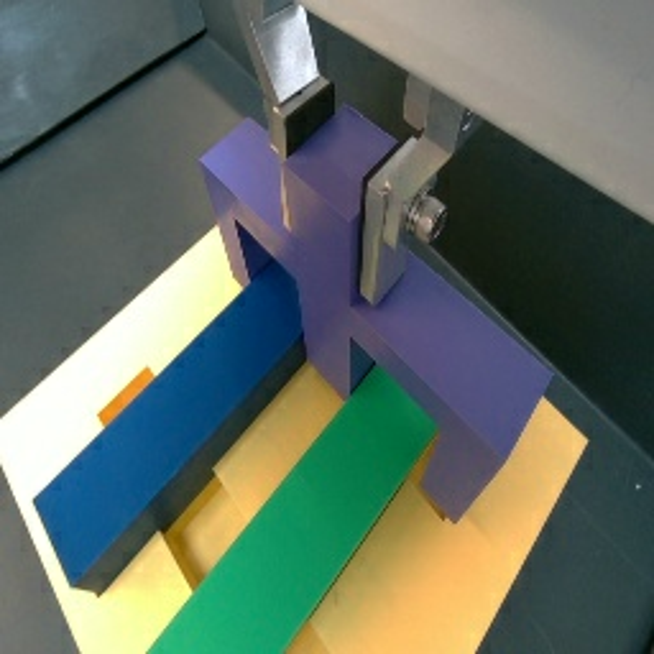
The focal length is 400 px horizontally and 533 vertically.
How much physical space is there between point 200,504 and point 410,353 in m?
0.144

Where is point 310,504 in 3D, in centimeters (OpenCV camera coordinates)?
(-0.4, 5.8, 17.4)

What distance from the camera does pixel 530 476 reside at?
0.205m

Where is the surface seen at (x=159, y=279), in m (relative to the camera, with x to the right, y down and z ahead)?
(-0.101, -0.022, 0.252)

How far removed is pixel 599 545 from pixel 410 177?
0.771 ft

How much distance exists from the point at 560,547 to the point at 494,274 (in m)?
0.142

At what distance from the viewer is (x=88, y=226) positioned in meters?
0.339

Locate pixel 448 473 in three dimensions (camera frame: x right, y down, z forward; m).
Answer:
(0.051, 0.044, 0.158)

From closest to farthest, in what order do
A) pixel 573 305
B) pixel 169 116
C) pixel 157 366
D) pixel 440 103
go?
pixel 440 103 < pixel 157 366 < pixel 573 305 < pixel 169 116

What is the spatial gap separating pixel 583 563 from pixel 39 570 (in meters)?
0.328

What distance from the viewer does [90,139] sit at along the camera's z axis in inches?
14.96

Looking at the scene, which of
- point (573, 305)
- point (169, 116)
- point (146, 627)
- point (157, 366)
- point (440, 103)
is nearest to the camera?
point (440, 103)

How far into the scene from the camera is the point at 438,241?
12.66 inches

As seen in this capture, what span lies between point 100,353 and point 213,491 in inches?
3.53

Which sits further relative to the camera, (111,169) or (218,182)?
(111,169)

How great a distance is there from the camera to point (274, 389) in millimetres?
216

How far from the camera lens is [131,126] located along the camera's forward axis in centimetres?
38.6

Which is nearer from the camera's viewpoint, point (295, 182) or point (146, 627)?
point (295, 182)

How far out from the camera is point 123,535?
0.173 meters

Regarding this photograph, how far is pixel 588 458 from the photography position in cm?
26.2

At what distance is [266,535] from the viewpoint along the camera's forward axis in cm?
16.9

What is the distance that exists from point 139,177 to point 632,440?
41.7cm

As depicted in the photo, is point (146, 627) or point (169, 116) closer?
point (146, 627)
